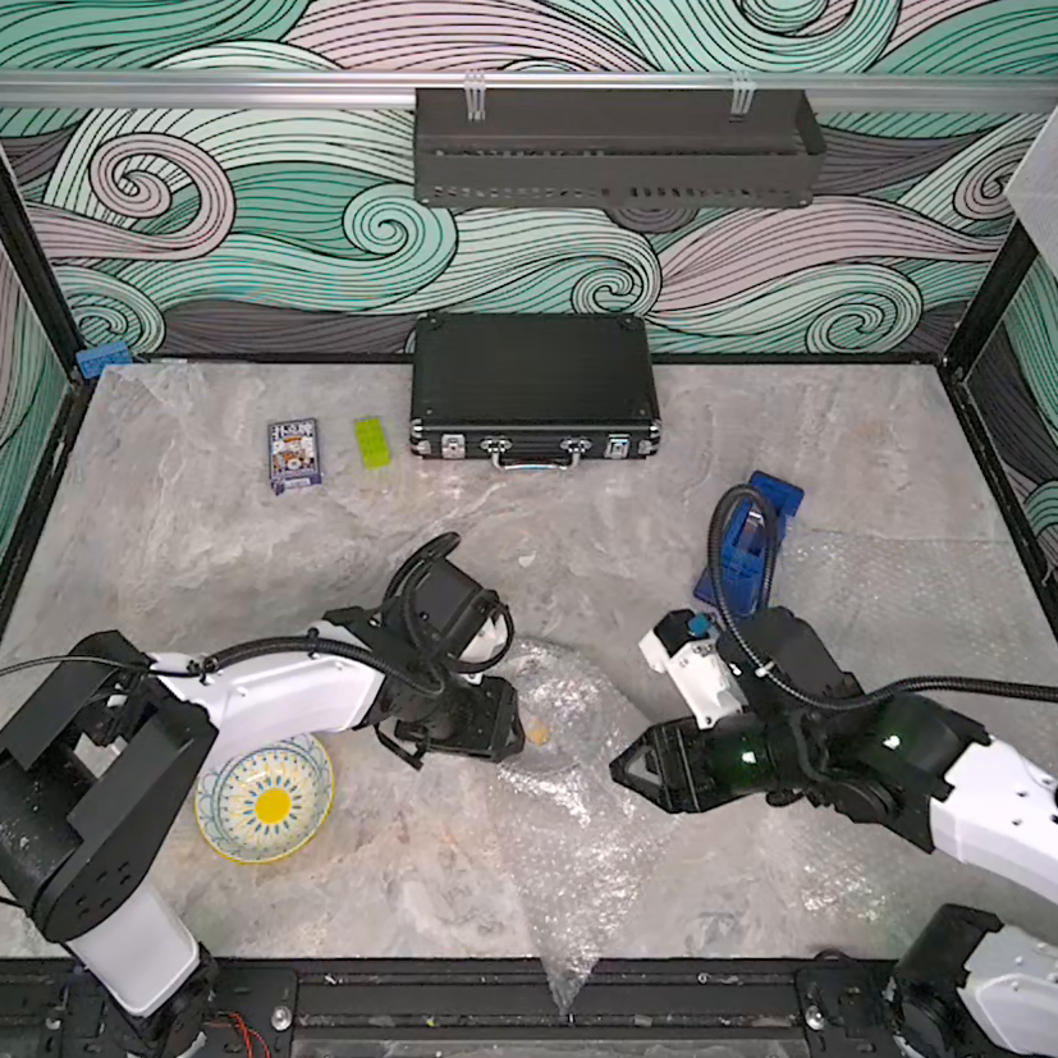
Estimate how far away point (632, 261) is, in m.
1.18
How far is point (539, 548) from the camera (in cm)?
104.9
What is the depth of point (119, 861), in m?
0.46
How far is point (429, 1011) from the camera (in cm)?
75.9
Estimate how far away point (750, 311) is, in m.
1.24
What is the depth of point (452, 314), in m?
1.22
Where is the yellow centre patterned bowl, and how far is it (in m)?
(268, 807), 0.857 m
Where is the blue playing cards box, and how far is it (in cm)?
(293, 444), 112.5 cm
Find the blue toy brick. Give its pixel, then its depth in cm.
(94, 362), 124.6 cm
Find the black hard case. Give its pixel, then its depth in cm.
(503, 386), 114.6 cm
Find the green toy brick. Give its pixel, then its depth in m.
(371, 438), 1.138 m
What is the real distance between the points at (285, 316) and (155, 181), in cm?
23.4
